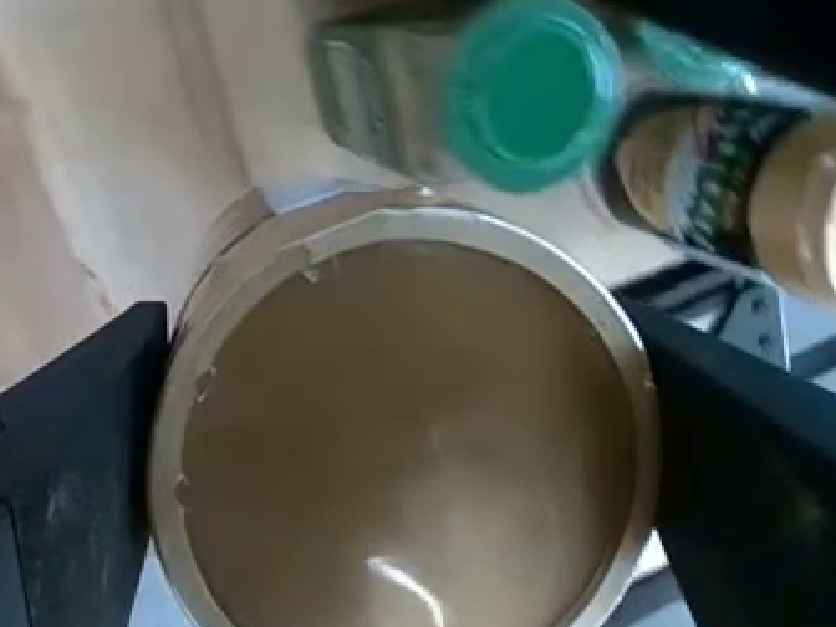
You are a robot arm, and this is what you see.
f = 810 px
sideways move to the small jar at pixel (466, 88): Right by 2.1 centimeters
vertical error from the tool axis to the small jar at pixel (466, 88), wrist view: Up by 1.8 centimeters
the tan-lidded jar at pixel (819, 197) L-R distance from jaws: Right by 12.2 centimeters
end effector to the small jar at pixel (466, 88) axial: 7.6 centimeters
